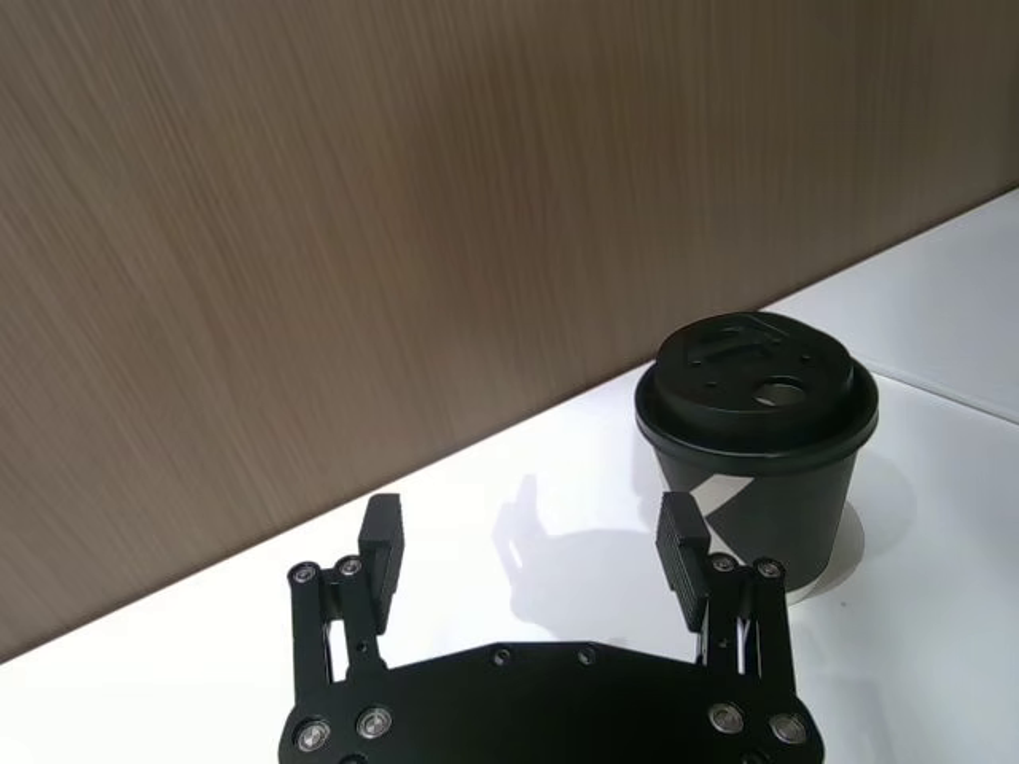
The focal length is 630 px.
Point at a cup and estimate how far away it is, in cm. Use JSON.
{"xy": [755, 405], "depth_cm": 21.0}
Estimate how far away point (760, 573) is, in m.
0.150
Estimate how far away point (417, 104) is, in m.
0.326
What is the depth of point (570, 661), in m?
0.122
